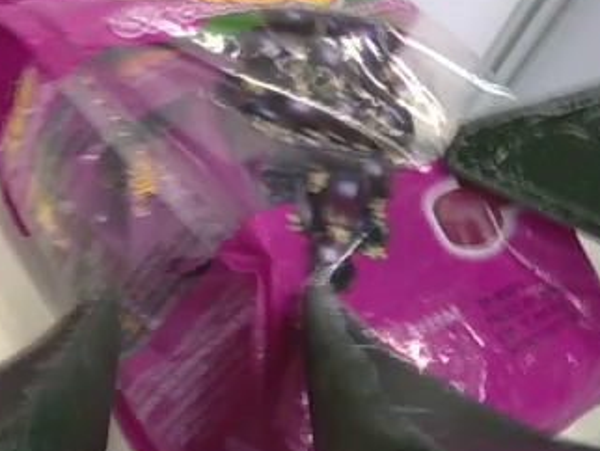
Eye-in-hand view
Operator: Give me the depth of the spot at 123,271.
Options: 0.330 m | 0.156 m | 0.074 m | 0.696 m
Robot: 0.156 m
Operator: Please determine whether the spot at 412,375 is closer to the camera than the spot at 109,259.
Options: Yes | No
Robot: Yes
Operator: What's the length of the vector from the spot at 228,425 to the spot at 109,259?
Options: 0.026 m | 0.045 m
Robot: 0.045 m
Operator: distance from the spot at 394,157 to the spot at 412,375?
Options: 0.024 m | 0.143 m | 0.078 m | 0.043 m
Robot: 0.078 m
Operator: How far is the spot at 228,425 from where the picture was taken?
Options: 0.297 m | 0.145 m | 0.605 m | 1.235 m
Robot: 0.145 m
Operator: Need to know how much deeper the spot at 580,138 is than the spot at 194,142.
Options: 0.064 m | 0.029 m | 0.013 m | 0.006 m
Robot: 0.029 m
